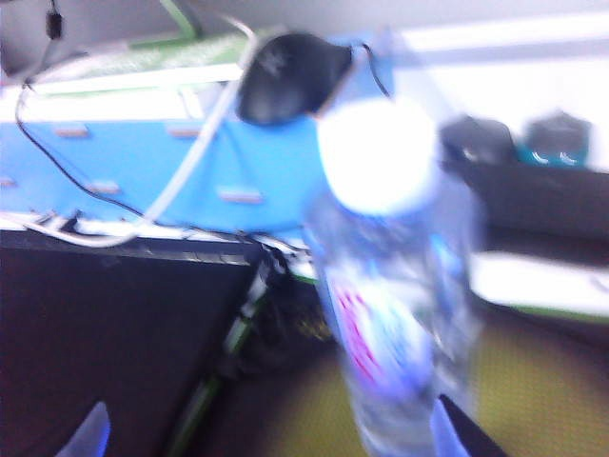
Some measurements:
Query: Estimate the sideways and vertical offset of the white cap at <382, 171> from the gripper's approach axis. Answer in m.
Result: right: 0.029 metres / up: 0.030 metres
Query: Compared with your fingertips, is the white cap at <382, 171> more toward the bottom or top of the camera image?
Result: top
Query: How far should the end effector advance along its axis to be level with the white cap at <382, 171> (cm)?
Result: about 5.4 centimetres
